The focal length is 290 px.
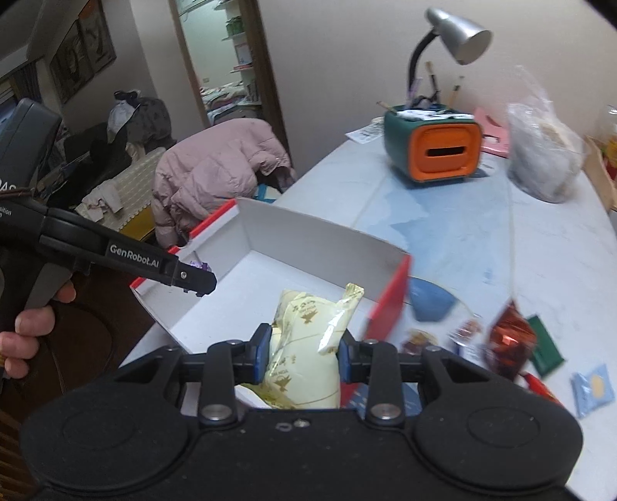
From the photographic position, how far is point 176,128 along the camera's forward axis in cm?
172.3

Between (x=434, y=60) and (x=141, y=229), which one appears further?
(x=141, y=229)

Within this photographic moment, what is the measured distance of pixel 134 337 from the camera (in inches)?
48.21

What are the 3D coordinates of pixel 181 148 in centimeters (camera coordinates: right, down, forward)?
(-46.2, -43.5, 96.5)

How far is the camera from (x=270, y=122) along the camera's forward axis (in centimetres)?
256.2

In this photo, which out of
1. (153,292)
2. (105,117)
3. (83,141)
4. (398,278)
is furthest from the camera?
(83,141)

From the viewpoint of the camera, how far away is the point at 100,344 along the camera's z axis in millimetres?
1213

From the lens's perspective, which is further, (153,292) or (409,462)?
(153,292)

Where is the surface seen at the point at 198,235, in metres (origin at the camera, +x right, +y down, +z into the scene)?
(-0.147, -0.038, 0.383)

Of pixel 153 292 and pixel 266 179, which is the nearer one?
pixel 153 292

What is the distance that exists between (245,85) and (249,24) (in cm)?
87.9

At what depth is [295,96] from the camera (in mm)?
1086

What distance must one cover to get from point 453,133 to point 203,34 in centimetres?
371.8

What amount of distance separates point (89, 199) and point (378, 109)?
1550 millimetres

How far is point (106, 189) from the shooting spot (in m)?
1.325

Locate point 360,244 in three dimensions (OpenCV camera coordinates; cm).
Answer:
(6.8, -2.1, 33.5)

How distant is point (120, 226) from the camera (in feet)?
4.863

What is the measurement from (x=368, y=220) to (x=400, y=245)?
0.278ft

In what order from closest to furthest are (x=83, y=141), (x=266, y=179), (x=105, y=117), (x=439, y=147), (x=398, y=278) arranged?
1. (x=398, y=278)
2. (x=439, y=147)
3. (x=266, y=179)
4. (x=105, y=117)
5. (x=83, y=141)

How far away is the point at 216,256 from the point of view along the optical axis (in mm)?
428

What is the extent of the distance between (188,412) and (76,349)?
4.912 ft

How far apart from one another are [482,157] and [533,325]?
0.519 m

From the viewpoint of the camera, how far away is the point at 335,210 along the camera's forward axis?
1.756 feet
